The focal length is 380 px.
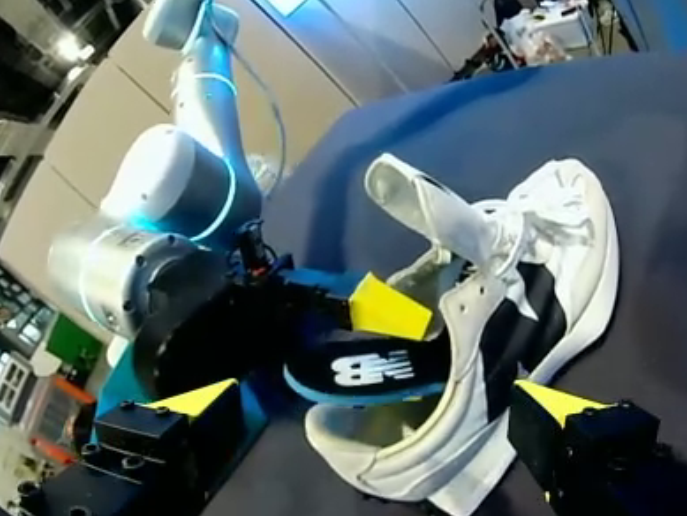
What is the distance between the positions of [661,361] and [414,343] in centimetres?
16.2

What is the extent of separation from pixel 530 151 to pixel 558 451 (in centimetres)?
38.3

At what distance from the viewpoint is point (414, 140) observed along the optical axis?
60.5cm

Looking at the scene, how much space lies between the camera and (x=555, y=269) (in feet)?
0.676

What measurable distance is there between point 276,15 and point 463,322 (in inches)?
88.72

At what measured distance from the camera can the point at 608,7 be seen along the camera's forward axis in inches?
65.82

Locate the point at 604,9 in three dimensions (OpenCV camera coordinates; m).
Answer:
(1.782, -1.740, 1.687)

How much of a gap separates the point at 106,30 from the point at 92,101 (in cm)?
328.2

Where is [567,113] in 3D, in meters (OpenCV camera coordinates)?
(0.262, -0.170, 0.360)

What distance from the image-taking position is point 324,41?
78.67 inches

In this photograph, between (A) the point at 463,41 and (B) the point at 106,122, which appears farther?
(A) the point at 463,41

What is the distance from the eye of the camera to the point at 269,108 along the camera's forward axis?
2.068m

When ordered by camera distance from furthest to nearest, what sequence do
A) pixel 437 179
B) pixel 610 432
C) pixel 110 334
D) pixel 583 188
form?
pixel 110 334 → pixel 437 179 → pixel 583 188 → pixel 610 432

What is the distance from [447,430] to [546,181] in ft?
0.616

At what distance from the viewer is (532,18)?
1833 millimetres

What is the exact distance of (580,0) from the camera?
1590 millimetres

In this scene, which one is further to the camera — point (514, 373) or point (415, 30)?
point (415, 30)

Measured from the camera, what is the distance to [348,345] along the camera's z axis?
0.690 ft

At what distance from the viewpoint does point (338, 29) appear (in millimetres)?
2000

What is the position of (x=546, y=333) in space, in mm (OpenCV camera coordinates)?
(120, 46, 196)

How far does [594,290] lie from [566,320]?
0.101 feet

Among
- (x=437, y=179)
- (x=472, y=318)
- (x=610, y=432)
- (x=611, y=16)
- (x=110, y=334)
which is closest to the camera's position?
(x=610, y=432)

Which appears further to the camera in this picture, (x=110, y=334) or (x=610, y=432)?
(x=110, y=334)
